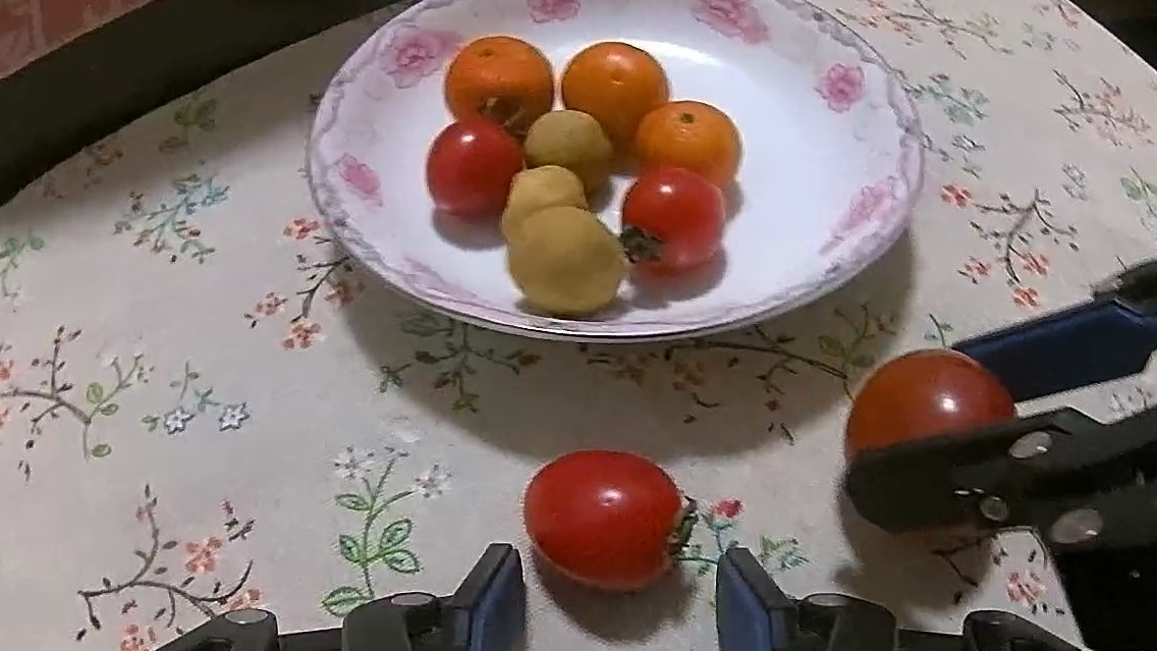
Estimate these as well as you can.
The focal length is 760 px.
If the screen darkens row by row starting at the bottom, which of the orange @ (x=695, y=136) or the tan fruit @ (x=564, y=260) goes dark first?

the tan fruit

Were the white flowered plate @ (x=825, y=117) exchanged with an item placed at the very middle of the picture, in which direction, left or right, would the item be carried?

right

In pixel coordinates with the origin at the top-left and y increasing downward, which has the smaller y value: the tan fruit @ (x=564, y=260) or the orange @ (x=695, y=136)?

the orange

